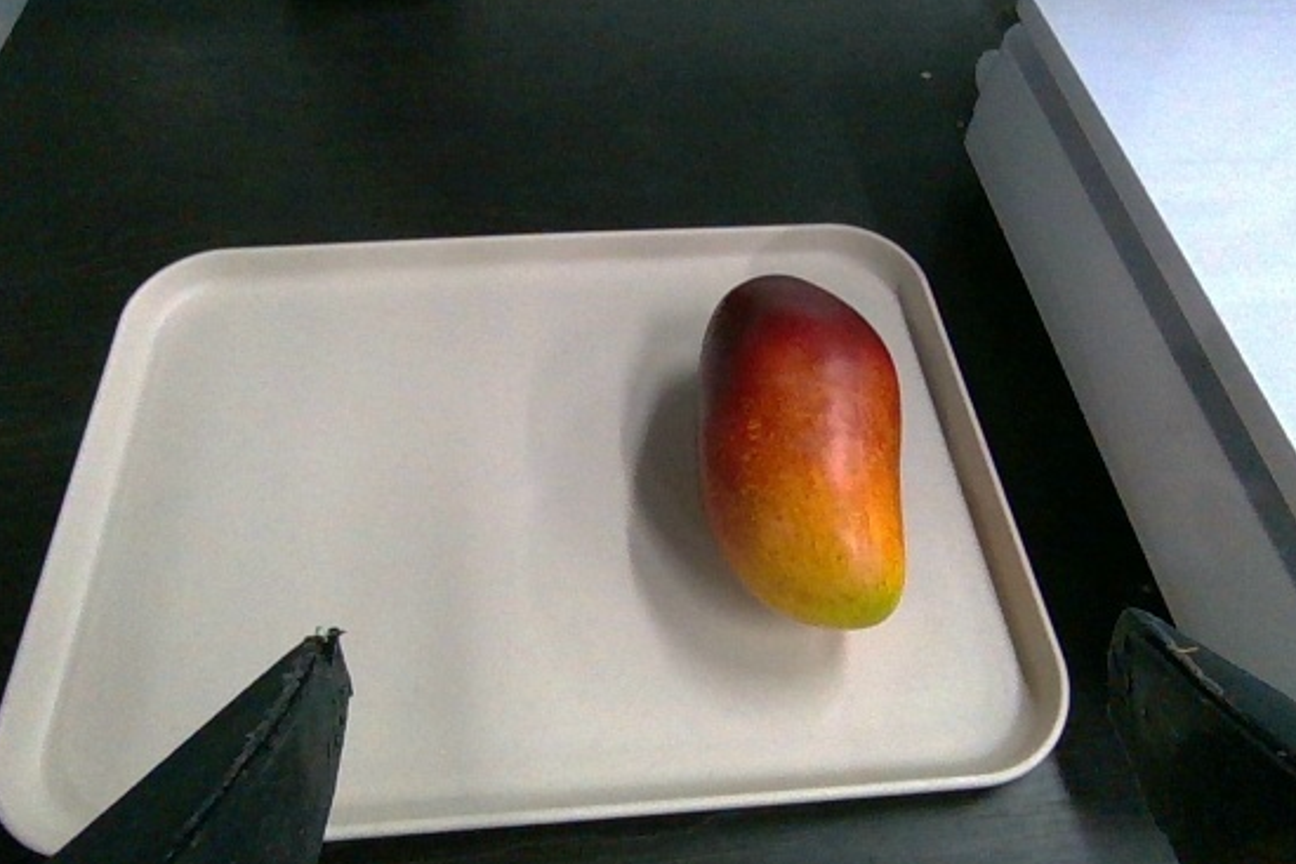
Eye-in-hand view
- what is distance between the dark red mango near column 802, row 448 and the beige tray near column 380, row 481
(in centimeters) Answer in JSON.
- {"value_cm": 14.5}
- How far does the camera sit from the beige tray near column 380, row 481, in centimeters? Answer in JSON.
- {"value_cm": 31.9}
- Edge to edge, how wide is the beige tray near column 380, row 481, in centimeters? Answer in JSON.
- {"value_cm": 30.1}
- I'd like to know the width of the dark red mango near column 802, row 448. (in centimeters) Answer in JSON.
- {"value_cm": 5.7}
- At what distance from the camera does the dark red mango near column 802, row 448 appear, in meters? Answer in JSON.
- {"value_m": 0.262}
